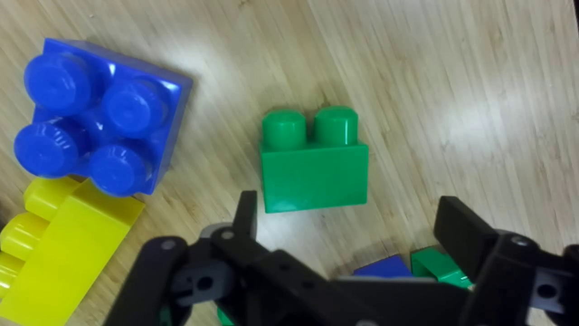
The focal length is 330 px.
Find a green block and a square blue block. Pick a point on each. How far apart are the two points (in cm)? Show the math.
Green block: pixel (314, 177), depth ≈ 19.1 cm
Square blue block: pixel (97, 116), depth ≈ 15.7 cm
Gap across the image ≈ 11.0 cm
Depth gap = 19.1 - 15.7 = 3.4 cm
Total distance = √(gap across the image² + depth gap²) = √(11.0² + 3.4²) = 11.5 cm
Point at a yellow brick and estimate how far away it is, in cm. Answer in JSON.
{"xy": [63, 253], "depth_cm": 18.8}
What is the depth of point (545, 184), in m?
0.249
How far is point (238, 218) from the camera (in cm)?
12.8
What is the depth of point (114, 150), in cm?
15.0
